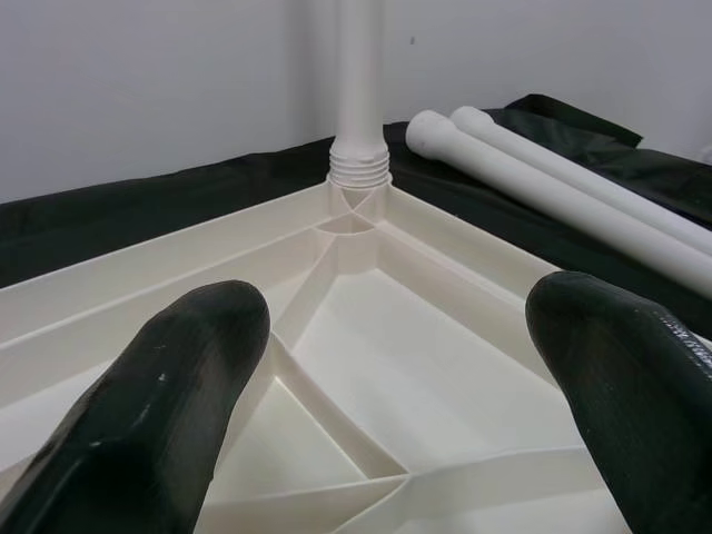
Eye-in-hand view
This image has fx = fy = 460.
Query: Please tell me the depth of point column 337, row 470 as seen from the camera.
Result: 16.0 centimeters or so.
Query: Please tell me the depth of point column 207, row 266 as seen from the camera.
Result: 23.4 centimeters or so.
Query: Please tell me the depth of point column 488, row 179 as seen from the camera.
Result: 38.8 centimeters or so.
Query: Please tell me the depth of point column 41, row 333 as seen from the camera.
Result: 18.3 centimeters or so.
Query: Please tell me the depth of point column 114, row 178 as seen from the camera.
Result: 35.1 centimeters or so.
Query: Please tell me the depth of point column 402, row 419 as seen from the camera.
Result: 18.6 centimeters or so.
